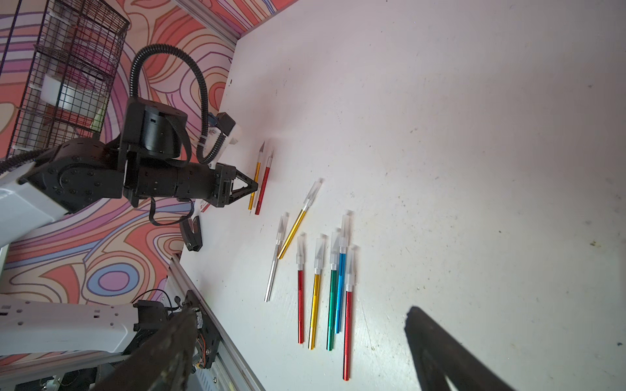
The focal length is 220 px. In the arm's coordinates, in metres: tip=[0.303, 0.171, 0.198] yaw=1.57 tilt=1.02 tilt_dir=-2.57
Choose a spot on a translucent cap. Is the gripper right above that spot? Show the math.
Translucent cap: at (301, 249)
Where the gripper would land: (423, 296)
Error right in the picture ≈ -0.171 m
Error up in the picture ≈ 0.056 m
Picture right, in the arm's axes = (cos(yaw), sin(yaw)) = (cos(1.57), sin(1.57)) = (0.001, 1.000)
Picture up, in the arm's axes = (-sin(yaw), cos(yaw)) = (-1.000, 0.001)
Move = error right * picture right + error up * picture up = -0.171 * (0.001, 1.000) + 0.056 * (-1.000, 0.001) = (-0.056, -0.171) m
Goal = tip + move = (0.303, 0.171) + (-0.056, -0.171) = (0.247, 0.000) m
Distance to move = sqrt((-0.056)^2 + (-0.171)^2) = 0.180 m
Lined up (within 0.02 m)? 0.180 >= 0.02, so no
